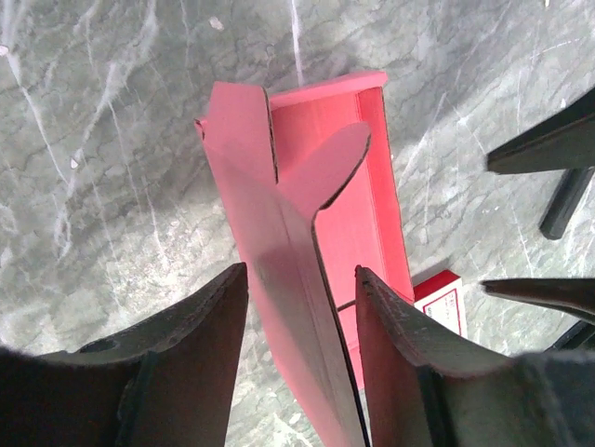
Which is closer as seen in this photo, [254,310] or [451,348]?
[451,348]

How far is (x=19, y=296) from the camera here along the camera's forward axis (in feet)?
0.560

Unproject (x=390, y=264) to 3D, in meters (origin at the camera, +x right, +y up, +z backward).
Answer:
(0.055, -0.024, -0.233)

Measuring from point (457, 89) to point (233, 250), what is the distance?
149 mm

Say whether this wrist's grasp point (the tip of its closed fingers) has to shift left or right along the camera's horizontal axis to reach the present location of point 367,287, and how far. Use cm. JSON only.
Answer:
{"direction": "right", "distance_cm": 1.9}

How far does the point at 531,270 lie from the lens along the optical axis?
299 mm

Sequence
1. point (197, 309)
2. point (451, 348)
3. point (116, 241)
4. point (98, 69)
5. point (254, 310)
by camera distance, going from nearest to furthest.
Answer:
point (451, 348) → point (197, 309) → point (98, 69) → point (116, 241) → point (254, 310)

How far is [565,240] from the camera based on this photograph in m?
0.303

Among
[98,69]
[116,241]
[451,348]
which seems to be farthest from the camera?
[116,241]

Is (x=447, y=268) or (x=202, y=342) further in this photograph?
(x=447, y=268)

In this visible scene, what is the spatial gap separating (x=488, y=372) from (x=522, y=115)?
0.249m

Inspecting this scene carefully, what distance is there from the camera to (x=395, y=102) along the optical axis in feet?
0.675

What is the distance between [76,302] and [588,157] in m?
0.218

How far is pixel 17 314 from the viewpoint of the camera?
0.173 metres

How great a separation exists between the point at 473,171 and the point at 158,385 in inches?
8.94

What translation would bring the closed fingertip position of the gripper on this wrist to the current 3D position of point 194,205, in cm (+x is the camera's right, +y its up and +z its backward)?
(-4.8, 2.7, -3.6)

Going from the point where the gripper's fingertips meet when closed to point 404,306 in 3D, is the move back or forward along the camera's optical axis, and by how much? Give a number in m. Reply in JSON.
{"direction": "back", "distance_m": 0.049}

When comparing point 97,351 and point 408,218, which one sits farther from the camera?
point 408,218

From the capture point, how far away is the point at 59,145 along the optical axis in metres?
0.158

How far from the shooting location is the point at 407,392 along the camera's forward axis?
0.209 feet

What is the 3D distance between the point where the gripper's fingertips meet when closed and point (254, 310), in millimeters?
77

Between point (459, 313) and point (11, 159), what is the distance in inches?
9.93

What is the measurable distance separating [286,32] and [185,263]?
11.4 centimetres

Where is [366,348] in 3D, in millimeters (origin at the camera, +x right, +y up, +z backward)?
(20, -35, -112)

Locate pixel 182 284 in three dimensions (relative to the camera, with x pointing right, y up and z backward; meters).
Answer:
(-0.055, -0.029, -0.196)

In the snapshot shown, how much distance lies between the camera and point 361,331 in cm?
12.6

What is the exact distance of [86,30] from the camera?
0.488 ft
